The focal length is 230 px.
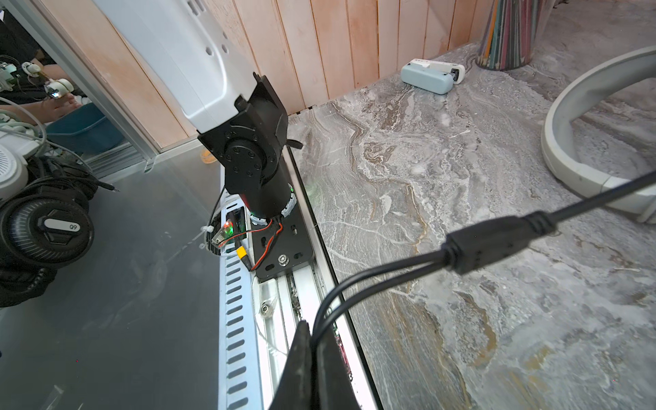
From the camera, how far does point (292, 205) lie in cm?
30.5

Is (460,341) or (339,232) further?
(339,232)

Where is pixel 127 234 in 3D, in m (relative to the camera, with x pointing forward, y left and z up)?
(0.374, 0.299, -0.051)

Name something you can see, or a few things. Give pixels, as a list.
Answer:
- black cable (497,241)

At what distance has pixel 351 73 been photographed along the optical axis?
559 mm

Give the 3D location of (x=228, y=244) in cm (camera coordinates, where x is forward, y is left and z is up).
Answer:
(30.7, 11.1, -5.5)

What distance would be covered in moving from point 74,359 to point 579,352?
1.548 feet

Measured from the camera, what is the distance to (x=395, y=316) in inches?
8.11

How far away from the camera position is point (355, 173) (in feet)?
1.09

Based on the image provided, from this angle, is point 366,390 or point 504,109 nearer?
point 366,390

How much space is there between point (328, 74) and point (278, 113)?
380mm

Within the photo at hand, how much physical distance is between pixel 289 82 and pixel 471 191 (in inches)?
17.26

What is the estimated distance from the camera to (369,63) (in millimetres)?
555

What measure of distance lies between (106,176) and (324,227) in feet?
1.80

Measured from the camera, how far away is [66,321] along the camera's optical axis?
0.29 metres

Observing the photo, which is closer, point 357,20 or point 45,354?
point 45,354

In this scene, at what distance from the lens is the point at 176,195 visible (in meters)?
0.41

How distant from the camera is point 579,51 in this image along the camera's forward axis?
37.6 centimetres
